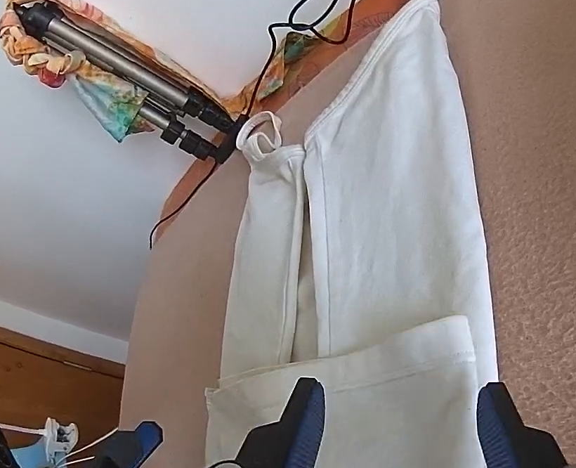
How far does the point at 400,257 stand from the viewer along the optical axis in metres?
0.194

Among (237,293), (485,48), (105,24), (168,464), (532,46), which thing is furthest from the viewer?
(105,24)

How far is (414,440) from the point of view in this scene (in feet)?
0.488

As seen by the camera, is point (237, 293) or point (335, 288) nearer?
point (335, 288)

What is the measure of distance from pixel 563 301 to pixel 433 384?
5.8 centimetres

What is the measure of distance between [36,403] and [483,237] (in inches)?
70.93

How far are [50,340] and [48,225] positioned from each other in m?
0.963

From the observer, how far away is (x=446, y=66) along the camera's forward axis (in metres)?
0.209

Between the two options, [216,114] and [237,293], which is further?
[216,114]

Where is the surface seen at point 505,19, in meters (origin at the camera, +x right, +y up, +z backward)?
(0.115, 0.128, -0.204)

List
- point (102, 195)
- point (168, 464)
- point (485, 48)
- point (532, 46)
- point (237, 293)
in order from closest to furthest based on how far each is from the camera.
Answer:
point (532, 46) → point (485, 48) → point (237, 293) → point (168, 464) → point (102, 195)

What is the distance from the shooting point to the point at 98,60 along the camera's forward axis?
42.0 cm

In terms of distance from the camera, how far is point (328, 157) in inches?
10.29

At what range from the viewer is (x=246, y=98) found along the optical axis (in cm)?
49.1

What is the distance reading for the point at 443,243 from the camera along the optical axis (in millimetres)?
173

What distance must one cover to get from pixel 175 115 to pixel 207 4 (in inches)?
5.42

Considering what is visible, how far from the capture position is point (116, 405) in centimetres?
165.3

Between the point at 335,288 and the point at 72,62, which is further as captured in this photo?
the point at 72,62

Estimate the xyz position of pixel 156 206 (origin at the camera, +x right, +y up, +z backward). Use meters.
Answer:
(-0.251, 0.055, -0.793)

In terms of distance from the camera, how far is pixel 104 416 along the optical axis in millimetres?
1592

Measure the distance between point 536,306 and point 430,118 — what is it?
0.108 m

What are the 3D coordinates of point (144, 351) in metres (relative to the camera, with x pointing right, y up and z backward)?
(-0.196, -0.146, -0.536)

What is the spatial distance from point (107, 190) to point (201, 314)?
47.1 centimetres
